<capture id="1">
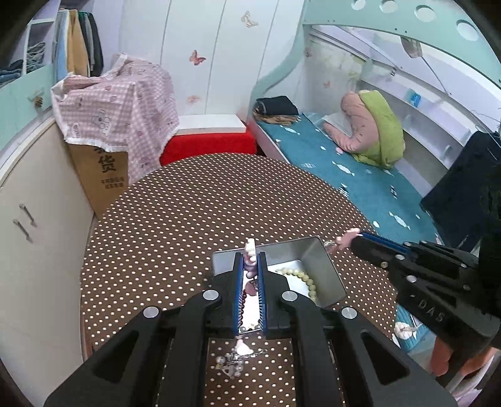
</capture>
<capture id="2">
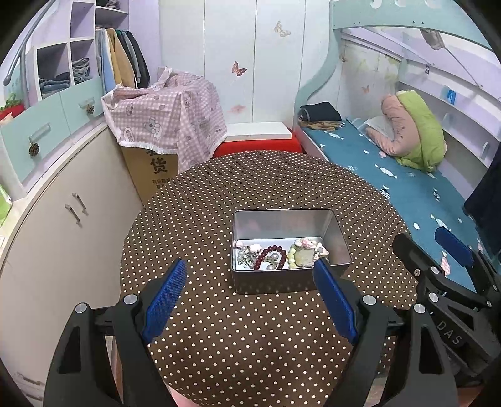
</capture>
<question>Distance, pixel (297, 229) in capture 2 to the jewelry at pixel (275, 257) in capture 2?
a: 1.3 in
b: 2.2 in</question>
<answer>b: 2.2 in</answer>
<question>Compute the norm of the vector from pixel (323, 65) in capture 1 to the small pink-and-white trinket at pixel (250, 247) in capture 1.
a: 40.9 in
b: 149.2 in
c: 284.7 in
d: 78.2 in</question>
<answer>d: 78.2 in</answer>
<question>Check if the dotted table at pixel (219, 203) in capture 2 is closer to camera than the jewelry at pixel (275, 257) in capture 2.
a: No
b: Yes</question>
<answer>a: No</answer>
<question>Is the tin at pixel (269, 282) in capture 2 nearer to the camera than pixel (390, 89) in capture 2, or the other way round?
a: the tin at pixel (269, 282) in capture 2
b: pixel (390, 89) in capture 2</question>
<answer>a: the tin at pixel (269, 282) in capture 2</answer>
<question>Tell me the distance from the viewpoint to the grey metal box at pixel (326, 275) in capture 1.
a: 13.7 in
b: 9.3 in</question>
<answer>b: 9.3 in</answer>
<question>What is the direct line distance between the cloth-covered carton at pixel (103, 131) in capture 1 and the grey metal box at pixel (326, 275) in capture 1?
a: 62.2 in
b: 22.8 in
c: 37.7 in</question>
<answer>c: 37.7 in</answer>
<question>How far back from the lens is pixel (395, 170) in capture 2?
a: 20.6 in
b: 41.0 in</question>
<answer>b: 41.0 in</answer>
